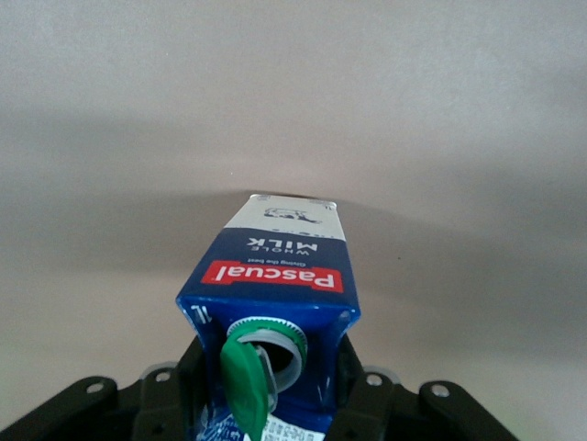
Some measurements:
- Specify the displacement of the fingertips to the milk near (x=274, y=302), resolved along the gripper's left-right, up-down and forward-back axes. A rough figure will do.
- 0 cm right / 4 cm up / 3 cm back.
